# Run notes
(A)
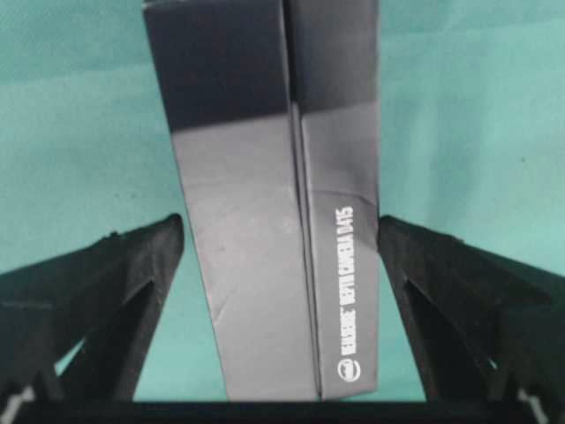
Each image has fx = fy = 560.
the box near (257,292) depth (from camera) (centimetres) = 16.4
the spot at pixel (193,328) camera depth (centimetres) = 28.7
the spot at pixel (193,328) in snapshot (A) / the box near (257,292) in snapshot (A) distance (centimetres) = 13.3
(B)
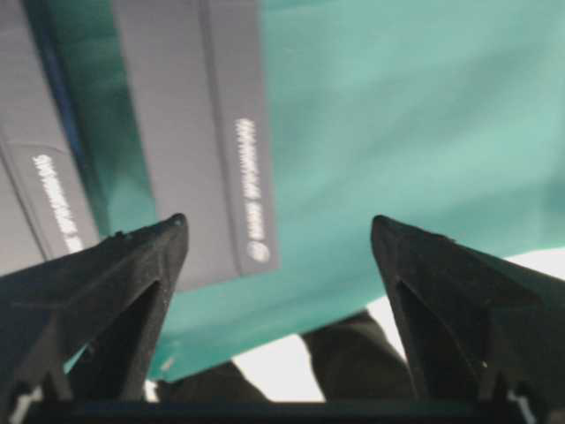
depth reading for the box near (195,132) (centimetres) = 22.7
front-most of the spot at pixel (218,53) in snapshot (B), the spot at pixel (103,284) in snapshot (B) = spot at pixel (103,284) in snapshot (B)
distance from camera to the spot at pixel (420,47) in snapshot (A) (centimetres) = 22.2
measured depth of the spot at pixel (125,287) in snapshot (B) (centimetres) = 12.1
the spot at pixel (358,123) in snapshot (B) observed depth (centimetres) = 35.4
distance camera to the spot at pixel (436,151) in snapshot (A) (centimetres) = 25.1
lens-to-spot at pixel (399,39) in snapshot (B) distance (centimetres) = 33.2
